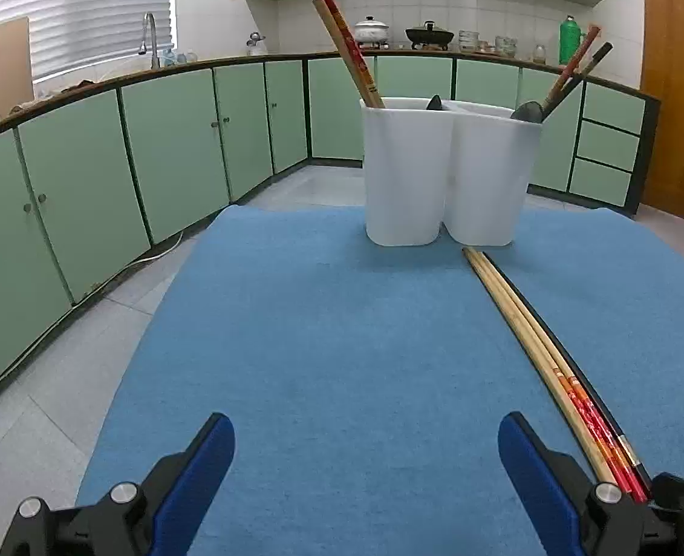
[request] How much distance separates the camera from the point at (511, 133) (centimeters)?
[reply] 26cm
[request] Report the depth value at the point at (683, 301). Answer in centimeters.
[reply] 24cm
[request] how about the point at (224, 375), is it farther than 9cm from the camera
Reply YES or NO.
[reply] YES
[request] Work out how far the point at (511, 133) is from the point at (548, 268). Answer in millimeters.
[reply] 120mm
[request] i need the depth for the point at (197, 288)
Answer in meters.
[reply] 0.29m
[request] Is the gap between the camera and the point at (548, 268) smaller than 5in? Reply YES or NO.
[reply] NO
